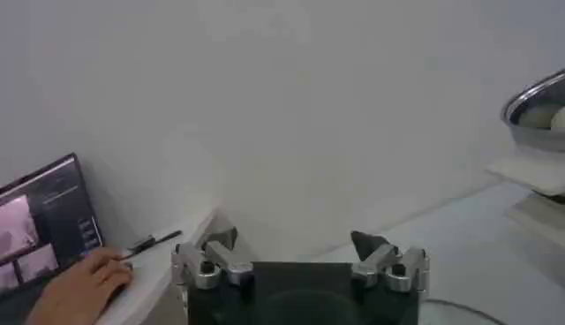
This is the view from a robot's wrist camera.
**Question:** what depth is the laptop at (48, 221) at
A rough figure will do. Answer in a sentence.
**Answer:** Seen from the camera, the laptop at (48, 221) lies at a depth of 67 centimeters.

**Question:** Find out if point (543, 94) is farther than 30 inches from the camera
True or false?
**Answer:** False

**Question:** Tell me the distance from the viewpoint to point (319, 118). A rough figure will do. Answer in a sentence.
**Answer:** The distance from the camera to point (319, 118) is 60 centimeters.

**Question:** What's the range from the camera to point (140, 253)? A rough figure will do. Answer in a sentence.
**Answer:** Measured from the camera, point (140, 253) is 57 centimeters away.

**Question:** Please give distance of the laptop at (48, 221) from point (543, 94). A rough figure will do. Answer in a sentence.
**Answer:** As the crow flies, the laptop at (48, 221) to point (543, 94) is 95 centimeters.

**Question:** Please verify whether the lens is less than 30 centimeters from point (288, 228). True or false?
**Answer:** False

